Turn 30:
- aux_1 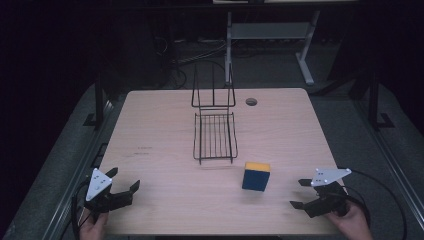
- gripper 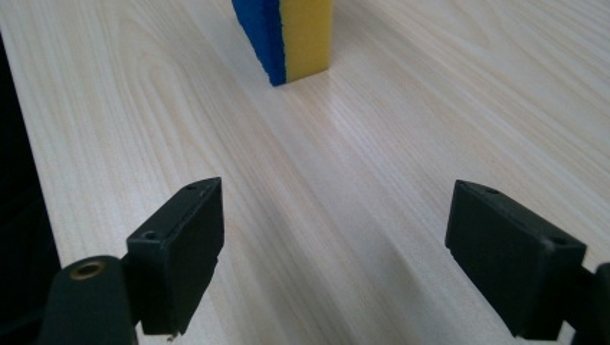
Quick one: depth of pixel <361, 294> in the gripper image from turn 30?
12.3cm

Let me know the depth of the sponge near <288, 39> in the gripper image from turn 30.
14.5cm

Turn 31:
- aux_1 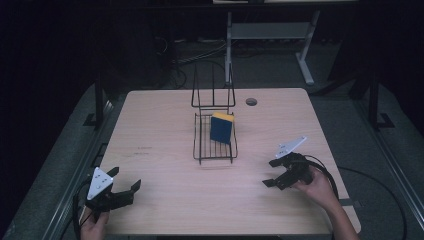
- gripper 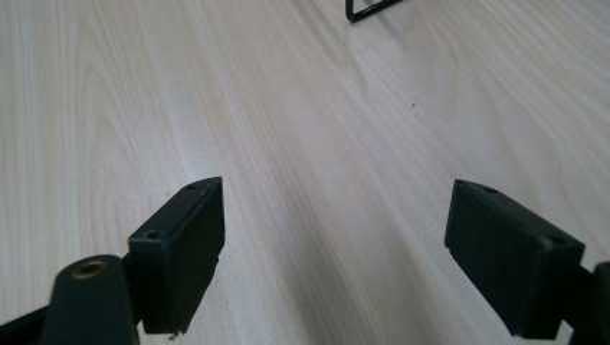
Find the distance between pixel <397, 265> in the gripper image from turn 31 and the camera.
12.9cm

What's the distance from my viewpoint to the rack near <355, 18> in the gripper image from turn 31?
17.8cm

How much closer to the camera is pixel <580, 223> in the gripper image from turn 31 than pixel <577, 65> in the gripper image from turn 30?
4.2cm

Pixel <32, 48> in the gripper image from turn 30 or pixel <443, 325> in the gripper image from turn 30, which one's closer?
Pixel <443, 325> in the gripper image from turn 30

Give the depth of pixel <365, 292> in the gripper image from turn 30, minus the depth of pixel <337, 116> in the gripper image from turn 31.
-3.5cm

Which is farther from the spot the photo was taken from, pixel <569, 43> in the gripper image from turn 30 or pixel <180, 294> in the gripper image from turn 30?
Pixel <569, 43> in the gripper image from turn 30

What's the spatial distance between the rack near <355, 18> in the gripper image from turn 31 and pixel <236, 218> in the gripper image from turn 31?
13.0cm

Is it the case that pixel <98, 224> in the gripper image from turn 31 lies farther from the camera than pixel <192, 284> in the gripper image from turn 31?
Yes

